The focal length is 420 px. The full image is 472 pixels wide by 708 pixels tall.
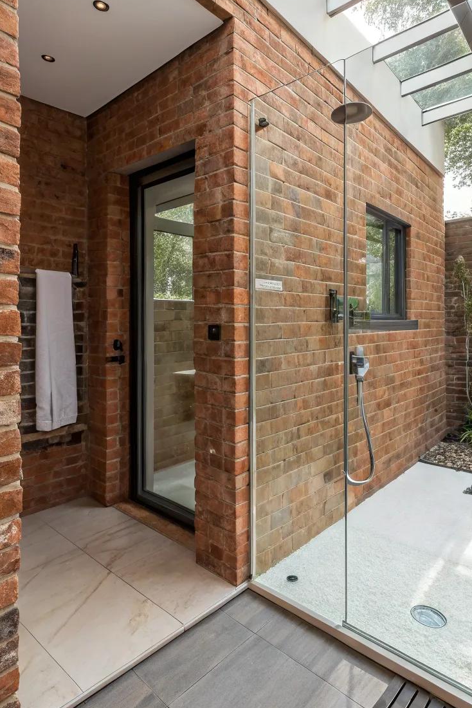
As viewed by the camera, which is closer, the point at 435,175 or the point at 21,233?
the point at 435,175

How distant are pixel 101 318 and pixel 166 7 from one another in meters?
1.84

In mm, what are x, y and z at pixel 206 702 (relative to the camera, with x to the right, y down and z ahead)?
(-89, 1132, 1537)

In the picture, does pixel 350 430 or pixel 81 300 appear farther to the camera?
pixel 81 300

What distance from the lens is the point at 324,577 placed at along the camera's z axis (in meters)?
2.02

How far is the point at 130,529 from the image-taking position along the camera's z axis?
2692mm

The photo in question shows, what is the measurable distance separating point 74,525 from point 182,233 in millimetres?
1889

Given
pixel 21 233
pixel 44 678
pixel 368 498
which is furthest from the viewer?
pixel 21 233

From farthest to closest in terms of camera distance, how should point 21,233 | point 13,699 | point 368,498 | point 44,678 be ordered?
point 21,233 → point 368,498 → point 44,678 → point 13,699

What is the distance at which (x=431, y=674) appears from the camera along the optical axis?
1529mm

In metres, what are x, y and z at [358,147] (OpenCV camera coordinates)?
(0.57, -0.97, 1.84)

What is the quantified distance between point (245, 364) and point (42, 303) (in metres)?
1.55

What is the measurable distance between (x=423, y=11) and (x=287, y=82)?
4.91 feet

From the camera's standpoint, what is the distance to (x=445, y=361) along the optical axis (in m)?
1.56

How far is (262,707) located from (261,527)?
717 mm

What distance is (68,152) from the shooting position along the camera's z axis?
286 centimetres

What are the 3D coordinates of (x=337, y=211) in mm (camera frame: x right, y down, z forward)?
(488, -683, 1922)

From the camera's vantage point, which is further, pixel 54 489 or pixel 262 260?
pixel 54 489

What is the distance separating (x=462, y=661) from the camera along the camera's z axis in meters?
1.53

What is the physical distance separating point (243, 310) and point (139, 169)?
1426 mm

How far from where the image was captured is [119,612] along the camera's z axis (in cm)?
196

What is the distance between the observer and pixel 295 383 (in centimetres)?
213

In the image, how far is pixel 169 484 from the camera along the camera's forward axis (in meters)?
2.84
